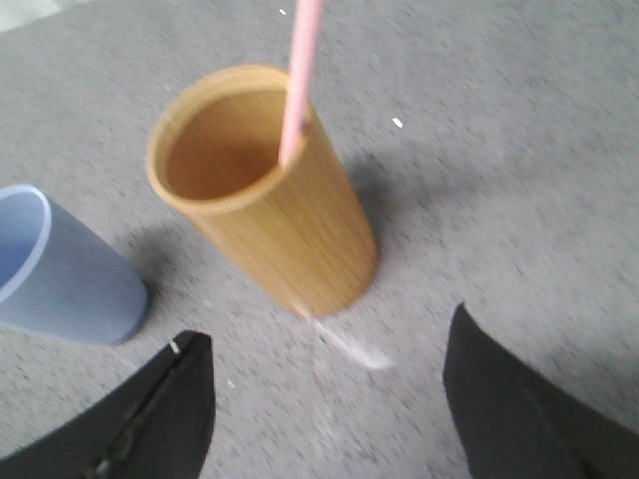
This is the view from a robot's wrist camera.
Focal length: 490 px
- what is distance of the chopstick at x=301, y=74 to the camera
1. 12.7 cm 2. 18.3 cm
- 2.
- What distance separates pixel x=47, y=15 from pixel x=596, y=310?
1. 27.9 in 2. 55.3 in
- 1.
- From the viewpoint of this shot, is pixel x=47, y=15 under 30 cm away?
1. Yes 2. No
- 2.
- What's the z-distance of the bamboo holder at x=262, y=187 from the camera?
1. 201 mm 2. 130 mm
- 1.
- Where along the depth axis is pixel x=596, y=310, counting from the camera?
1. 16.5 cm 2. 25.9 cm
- 2.
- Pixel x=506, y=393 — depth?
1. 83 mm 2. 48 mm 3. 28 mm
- 1.
